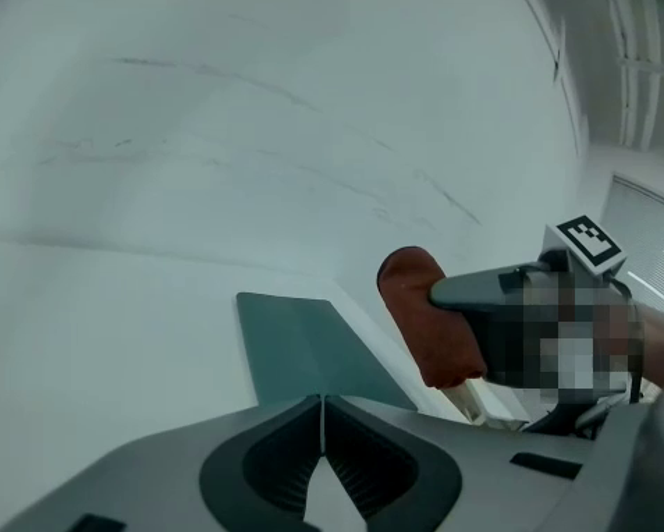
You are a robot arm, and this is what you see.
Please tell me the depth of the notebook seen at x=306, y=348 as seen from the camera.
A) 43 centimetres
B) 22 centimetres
B
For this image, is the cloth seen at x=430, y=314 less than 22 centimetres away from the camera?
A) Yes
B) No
A
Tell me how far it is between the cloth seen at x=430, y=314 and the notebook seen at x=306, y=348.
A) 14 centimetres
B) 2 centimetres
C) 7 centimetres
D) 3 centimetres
A
